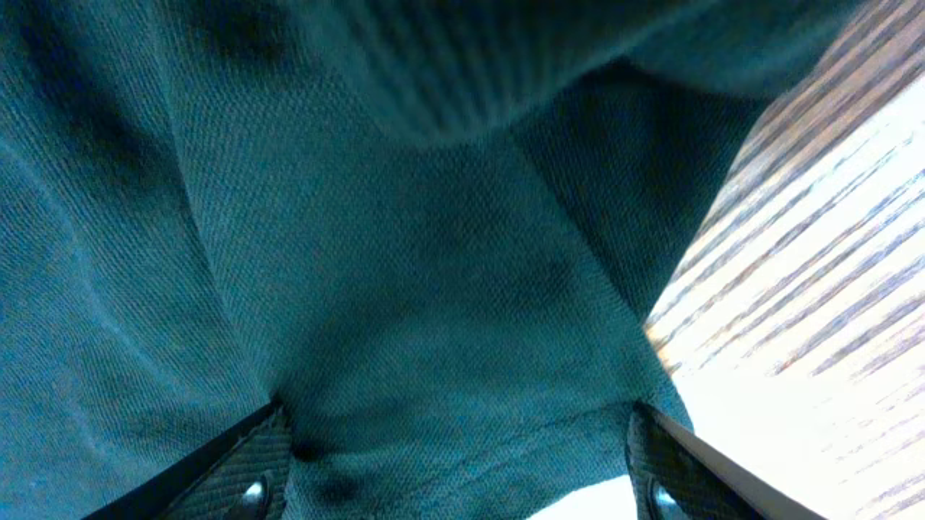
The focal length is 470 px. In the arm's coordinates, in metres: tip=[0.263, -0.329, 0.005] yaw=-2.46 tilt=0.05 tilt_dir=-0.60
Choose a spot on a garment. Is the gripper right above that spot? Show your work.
Garment: at (354, 201)
Where the gripper would land: (459, 395)
Offset right in the image ≈ -0.020 m
Offset up in the image ≈ 0.044 m
Image right, in the arm's axes = (cos(yaw), sin(yaw)) = (cos(-2.46), sin(-2.46)) = (-0.777, -0.630)
Image up, in the arm's axes = (-sin(yaw), cos(yaw)) = (0.630, -0.777)
Move = offset right × image right + offset up × image up = -0.020 × (-0.777, -0.630) + 0.044 × (0.630, -0.777) = (0.043, -0.022) m
Goal = tip + move = (0.263, -0.329) + (0.043, -0.022) = (0.306, -0.351) m
Distance to move = √(0.043² + (-0.022)²) = 0.048 m
Lined up (within 0.02 m)? 0.048 ≥ 0.02, so no
